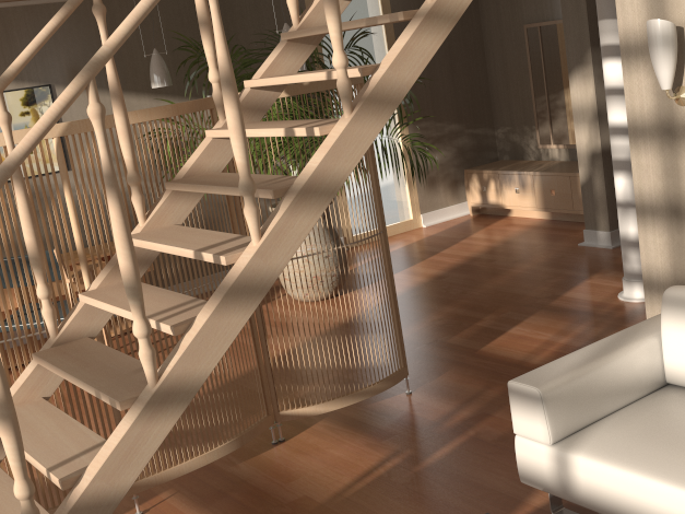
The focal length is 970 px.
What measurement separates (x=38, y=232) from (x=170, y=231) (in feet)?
1.69

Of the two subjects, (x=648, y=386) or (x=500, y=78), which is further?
(x=500, y=78)

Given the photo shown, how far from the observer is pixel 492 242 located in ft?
26.5

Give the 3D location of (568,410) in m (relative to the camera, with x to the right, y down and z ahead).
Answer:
(0.77, 0.52, 3.25)

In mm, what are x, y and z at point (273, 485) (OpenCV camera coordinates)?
(-291, 973, 4203)

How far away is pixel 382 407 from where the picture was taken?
15.9 feet

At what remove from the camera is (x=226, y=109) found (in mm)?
3012

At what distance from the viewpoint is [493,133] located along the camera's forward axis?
378 inches

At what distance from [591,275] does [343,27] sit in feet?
11.5

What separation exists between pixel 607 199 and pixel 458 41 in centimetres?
278

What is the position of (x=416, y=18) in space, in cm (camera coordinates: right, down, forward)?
(26, -84, 340)

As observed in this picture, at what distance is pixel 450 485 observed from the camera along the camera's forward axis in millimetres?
3904

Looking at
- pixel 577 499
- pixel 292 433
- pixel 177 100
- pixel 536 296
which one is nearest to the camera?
pixel 577 499

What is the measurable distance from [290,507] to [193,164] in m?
1.44

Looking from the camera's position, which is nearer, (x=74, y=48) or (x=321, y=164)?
(x=321, y=164)

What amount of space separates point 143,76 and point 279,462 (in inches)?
161

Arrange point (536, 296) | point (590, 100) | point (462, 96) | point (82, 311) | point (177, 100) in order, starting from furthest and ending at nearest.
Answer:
point (462, 96) > point (177, 100) > point (590, 100) > point (536, 296) > point (82, 311)

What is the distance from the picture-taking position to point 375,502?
12.7ft

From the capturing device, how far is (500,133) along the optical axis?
9.54 meters

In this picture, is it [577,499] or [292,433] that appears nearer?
[577,499]

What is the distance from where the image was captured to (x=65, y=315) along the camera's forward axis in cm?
391

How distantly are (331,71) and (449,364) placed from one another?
90.6 inches

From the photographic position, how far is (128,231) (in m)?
2.86
